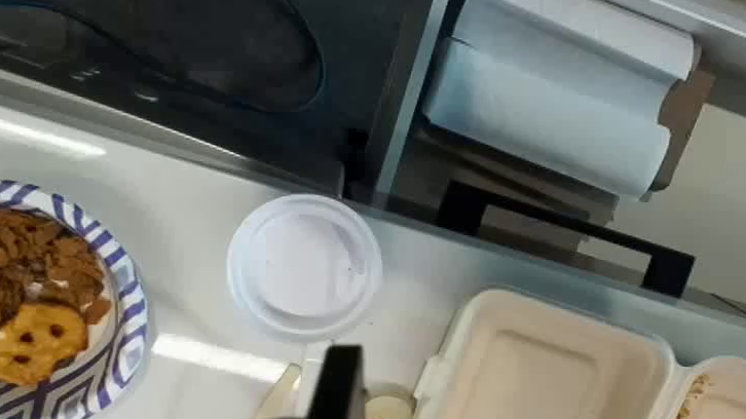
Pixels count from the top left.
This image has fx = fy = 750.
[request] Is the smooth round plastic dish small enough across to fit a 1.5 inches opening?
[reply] Nope
